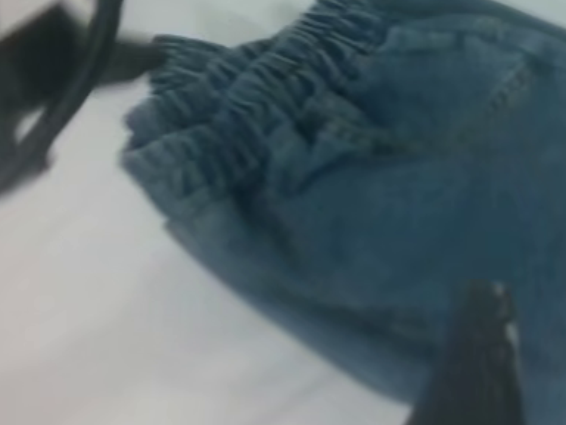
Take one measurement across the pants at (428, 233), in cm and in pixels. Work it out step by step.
Actual span ≈ 21.9 cm
Edge pixels: (373, 386), (511, 8)
Apparent span = √((511 - 373)² + (386 - 8)²) = 402 px
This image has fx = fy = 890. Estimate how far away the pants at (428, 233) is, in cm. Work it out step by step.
Distance = focal length · actual span / apparent span = 890 · 21.9 / 402 = 48.5 cm
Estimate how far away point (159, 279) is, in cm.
53.0
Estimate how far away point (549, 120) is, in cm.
47.8
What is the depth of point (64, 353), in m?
0.535
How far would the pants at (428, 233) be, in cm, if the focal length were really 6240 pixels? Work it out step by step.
Distance = focal length · actual span / apparent span = 6240 · 21.9 / 402 = 339.9 cm
